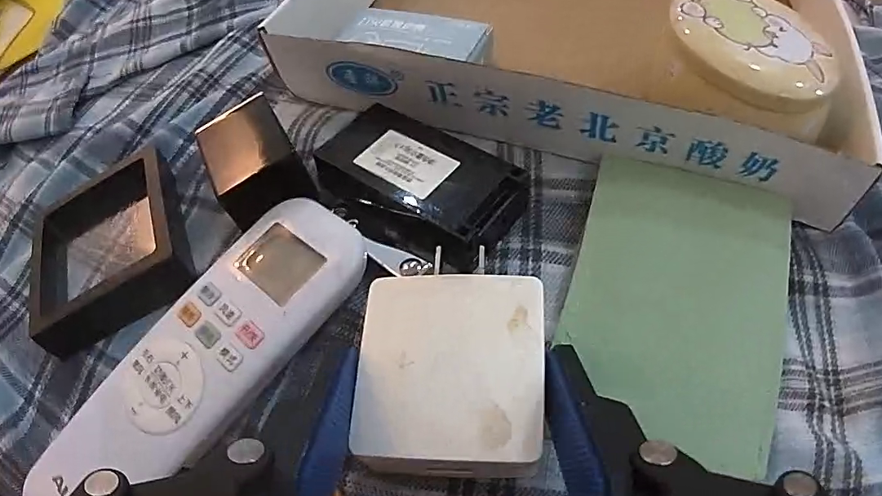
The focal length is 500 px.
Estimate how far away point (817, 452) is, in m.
0.103
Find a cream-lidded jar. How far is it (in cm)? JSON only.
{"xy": [757, 49], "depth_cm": 13.7}
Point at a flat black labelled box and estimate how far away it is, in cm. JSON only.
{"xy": [422, 179], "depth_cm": 15.8}
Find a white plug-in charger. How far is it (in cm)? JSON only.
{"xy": [449, 377], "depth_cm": 11.2}
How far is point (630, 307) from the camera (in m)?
0.136
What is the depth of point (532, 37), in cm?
22.2
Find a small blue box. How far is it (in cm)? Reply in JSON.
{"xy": [418, 33], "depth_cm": 20.3}
